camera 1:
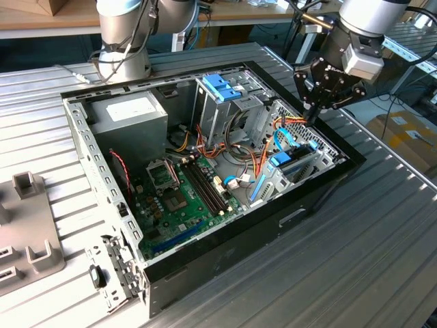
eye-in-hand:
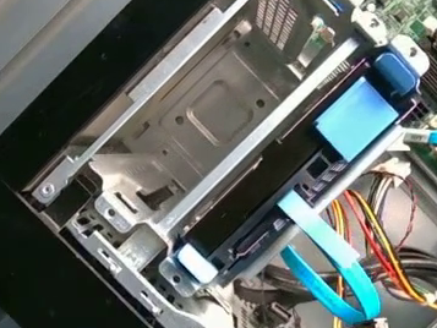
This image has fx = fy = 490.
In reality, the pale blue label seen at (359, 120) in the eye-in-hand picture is 3 cm wide.
